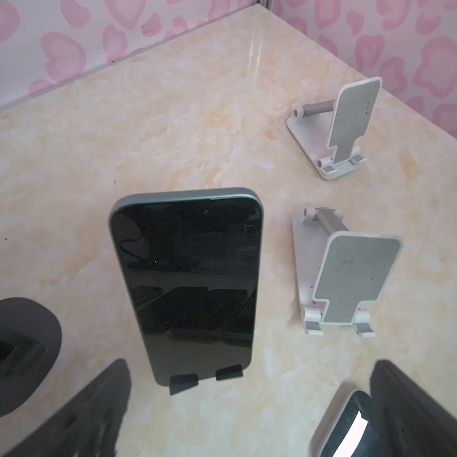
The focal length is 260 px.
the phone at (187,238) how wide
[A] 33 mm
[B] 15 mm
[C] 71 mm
[C]
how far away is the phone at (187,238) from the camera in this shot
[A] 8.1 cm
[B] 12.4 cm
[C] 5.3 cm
[B]
